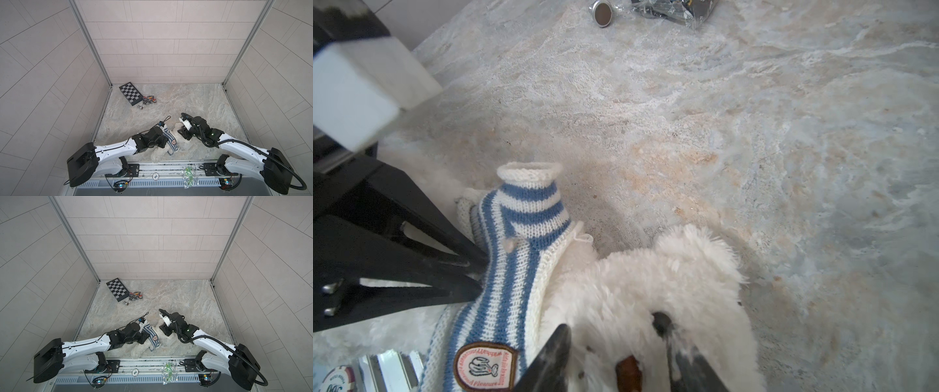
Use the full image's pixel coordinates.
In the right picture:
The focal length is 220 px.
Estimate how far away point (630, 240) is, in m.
0.212
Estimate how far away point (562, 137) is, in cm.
27.4
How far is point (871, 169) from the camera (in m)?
0.190
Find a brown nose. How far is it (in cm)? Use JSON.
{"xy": [627, 370], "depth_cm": 8.8}
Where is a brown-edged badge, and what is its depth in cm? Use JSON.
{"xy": [486, 370], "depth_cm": 12.6}
